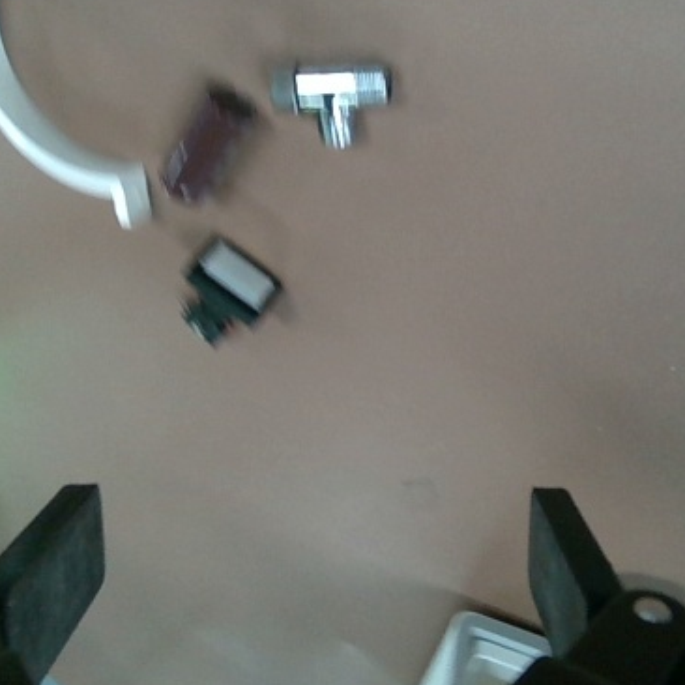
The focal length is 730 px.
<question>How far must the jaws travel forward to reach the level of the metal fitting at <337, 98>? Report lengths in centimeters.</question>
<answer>About 20 cm.</answer>
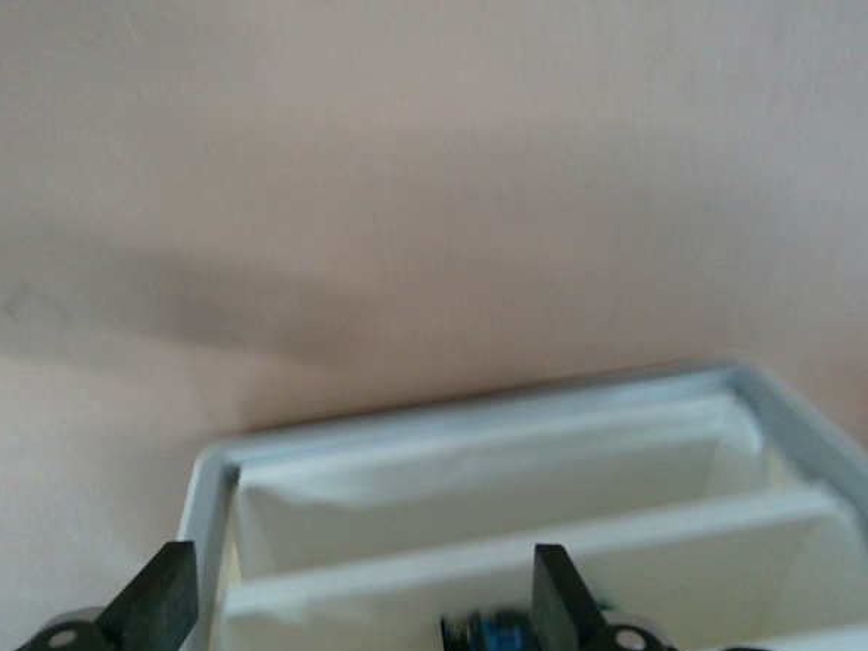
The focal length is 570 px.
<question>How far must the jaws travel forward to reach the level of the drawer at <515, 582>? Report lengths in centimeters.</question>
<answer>About 7 cm.</answer>
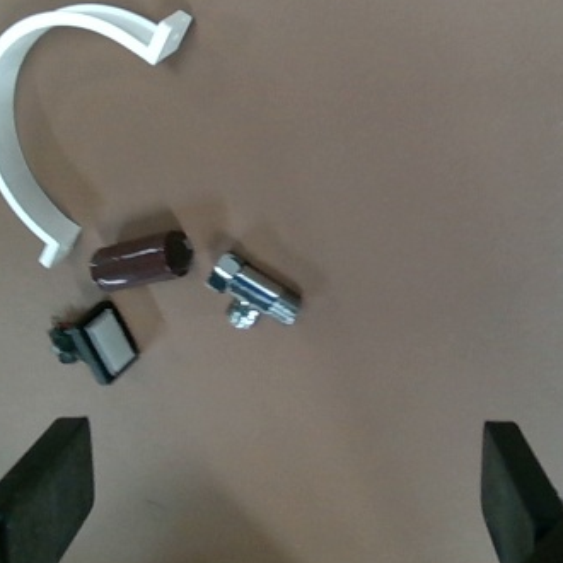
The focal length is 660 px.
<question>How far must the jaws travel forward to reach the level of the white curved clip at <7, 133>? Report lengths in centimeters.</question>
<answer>About 26 cm.</answer>
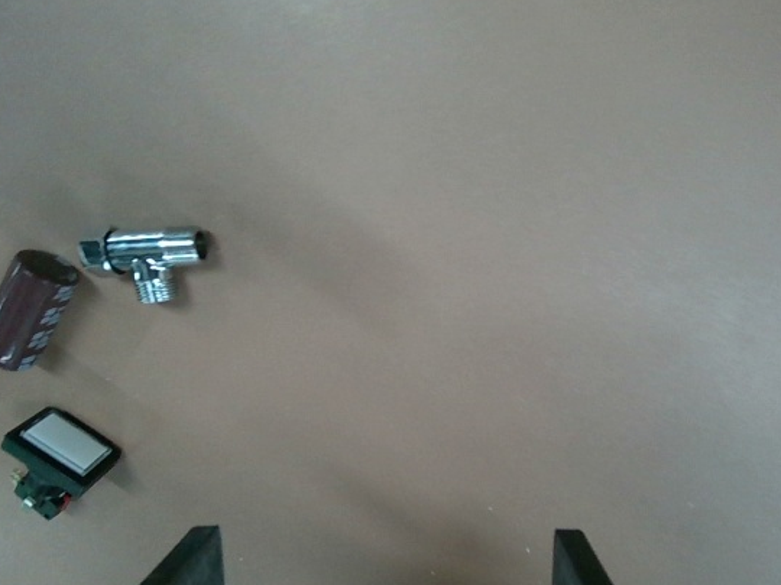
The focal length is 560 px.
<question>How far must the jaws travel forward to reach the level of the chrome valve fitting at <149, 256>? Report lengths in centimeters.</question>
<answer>About 12 cm.</answer>
